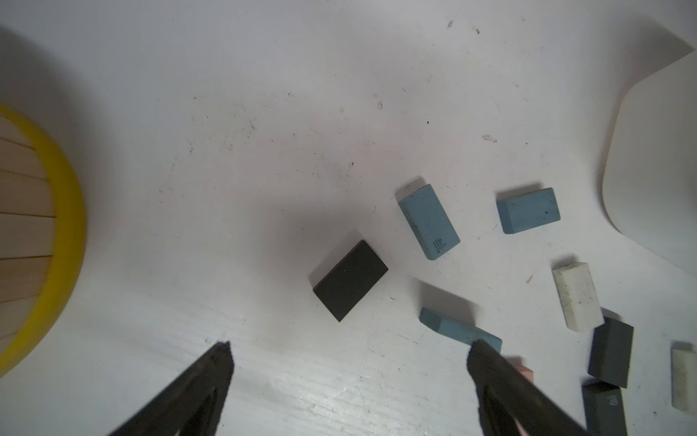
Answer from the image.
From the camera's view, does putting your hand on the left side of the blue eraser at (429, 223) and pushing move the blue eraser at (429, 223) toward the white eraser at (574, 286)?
Yes
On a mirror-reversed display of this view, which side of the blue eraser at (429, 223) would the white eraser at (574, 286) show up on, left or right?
Left
